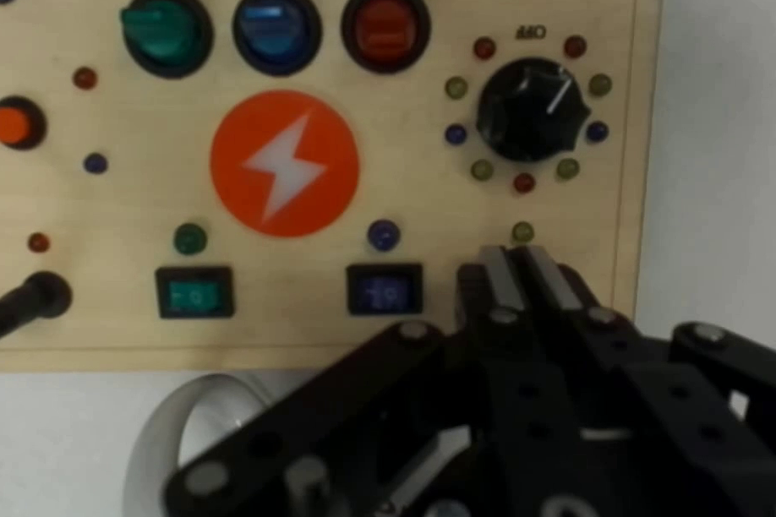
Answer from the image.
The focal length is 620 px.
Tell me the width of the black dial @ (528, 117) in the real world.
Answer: About 2.6 cm.
